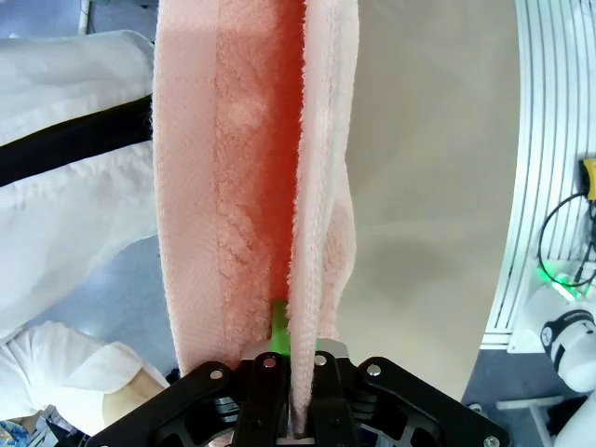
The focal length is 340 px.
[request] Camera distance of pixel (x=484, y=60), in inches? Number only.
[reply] 15.8
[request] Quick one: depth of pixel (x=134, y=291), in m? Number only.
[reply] 1.837
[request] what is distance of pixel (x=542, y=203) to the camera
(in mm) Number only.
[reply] 559
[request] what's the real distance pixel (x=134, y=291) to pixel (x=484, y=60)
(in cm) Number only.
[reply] 199.9
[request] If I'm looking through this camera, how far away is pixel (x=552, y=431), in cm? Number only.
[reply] 132.8
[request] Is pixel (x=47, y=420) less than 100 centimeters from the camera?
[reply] no
